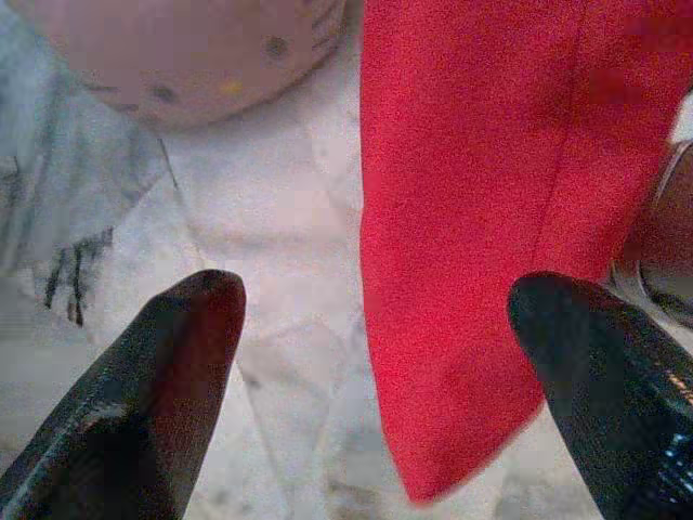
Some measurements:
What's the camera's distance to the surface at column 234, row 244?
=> 79.5 cm
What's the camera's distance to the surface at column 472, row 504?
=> 71.0 cm
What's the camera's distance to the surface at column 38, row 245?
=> 86.7 cm
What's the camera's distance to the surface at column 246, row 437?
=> 78.6 cm
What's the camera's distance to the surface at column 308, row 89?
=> 78.3 cm
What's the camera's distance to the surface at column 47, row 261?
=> 86.3 cm
